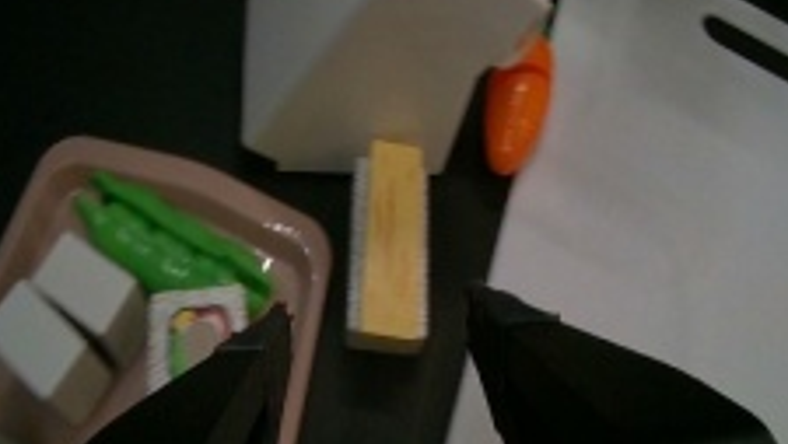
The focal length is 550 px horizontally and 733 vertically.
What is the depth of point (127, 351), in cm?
24.0
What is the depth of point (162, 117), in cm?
30.6
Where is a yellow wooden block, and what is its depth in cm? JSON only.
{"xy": [390, 242], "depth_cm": 26.4}
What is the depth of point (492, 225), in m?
0.313
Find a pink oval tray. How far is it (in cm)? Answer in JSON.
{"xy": [5, 235], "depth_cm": 25.4}
